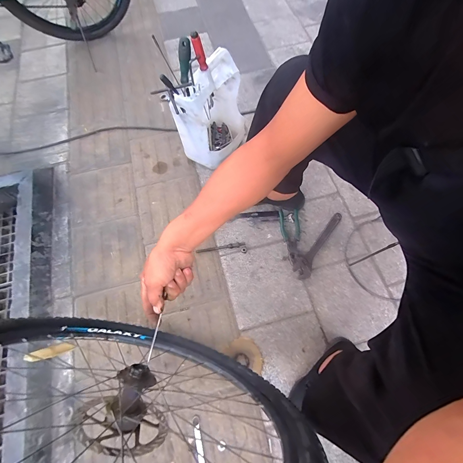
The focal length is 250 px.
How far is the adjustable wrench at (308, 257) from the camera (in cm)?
87.4
